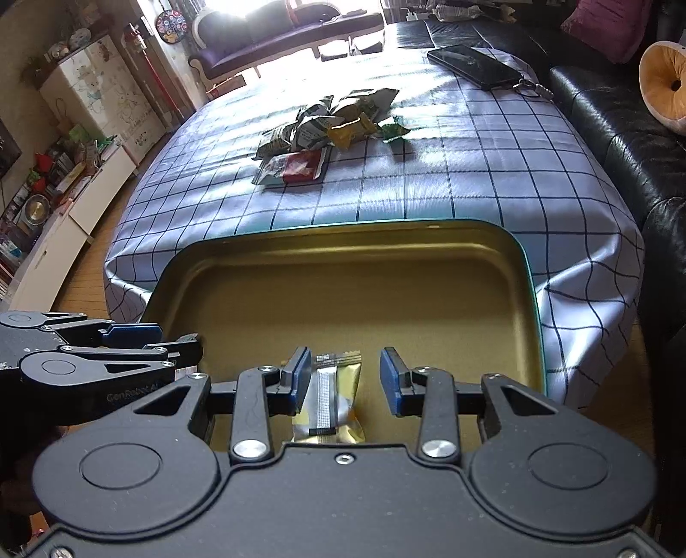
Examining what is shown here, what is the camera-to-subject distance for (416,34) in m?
1.348

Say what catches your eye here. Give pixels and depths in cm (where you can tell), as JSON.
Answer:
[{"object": "gold packet", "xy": [330, 399], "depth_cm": 18.0}, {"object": "red-and-white packet", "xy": [294, 168], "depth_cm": 32.3}, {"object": "black phone", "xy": [476, 67], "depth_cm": 36.7}, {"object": "black sofa", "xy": [622, 142]}]

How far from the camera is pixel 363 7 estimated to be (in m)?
2.060

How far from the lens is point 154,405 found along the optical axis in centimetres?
6.9

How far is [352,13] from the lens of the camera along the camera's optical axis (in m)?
2.011

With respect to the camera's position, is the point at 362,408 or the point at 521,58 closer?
the point at 362,408

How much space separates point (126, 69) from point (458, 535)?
3.258 metres

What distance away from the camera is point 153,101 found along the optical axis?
7.157 feet

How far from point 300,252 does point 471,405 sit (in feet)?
0.684

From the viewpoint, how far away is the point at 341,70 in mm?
469

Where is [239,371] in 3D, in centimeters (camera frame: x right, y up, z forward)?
(-8.2, -7.0, 22.8)

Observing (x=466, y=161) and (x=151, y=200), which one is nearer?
(x=466, y=161)

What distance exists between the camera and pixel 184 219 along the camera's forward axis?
0.350 meters

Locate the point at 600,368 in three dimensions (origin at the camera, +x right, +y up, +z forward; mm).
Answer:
(187, -65, 173)

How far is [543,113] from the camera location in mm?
295

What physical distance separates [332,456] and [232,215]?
1.023 ft

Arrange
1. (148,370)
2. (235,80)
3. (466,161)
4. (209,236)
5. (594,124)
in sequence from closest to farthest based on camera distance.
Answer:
(148,370) → (466,161) → (209,236) → (594,124) → (235,80)

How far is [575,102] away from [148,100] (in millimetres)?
3116
